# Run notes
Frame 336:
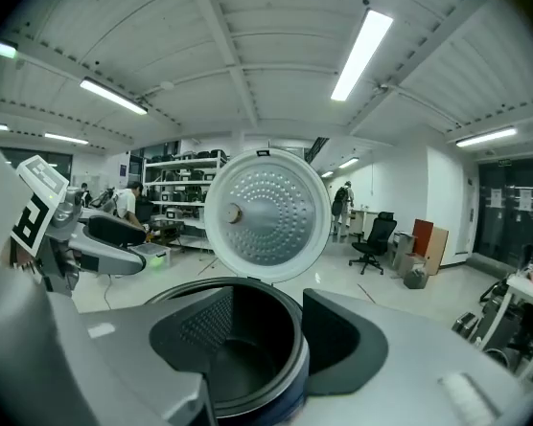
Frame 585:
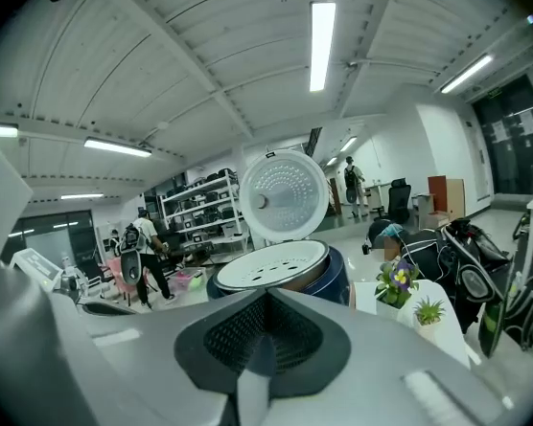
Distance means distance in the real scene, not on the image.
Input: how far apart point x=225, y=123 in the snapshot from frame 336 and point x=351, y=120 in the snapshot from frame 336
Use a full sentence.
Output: The 3D distance between point x=225, y=123 in the snapshot from frame 336 and point x=351, y=120 in the snapshot from frame 336 comes to 2.65 m.
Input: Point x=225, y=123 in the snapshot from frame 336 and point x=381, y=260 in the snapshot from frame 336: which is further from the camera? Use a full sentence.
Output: Measured from the camera, the farther of point x=225, y=123 in the snapshot from frame 336 and point x=381, y=260 in the snapshot from frame 336 is point x=225, y=123 in the snapshot from frame 336.
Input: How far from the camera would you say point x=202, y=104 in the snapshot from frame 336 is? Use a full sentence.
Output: From the lens, point x=202, y=104 in the snapshot from frame 336 is about 2.26 m away.
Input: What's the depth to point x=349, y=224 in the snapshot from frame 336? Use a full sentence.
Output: Point x=349, y=224 in the snapshot from frame 336 has a depth from the camera of 3.82 m.
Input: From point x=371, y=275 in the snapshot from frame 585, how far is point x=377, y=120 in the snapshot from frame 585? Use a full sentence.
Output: Point x=377, y=120 in the snapshot from frame 585 lies at a distance from point x=371, y=275 in the snapshot from frame 585 of about 3.73 m.
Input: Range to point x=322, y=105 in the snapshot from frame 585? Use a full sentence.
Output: From where the picture was taken, point x=322, y=105 in the snapshot from frame 585 is about 2.48 m away.
